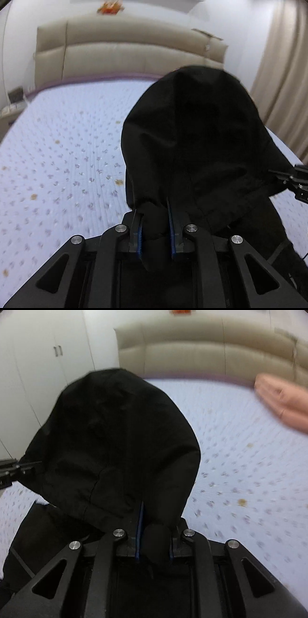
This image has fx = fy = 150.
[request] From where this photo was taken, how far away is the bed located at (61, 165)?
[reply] 330 mm
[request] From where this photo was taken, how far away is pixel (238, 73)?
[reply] 1509 mm
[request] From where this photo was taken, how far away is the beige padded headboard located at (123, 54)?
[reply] 921 mm
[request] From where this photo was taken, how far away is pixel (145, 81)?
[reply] 1068 mm
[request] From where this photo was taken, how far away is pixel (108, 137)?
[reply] 452 mm
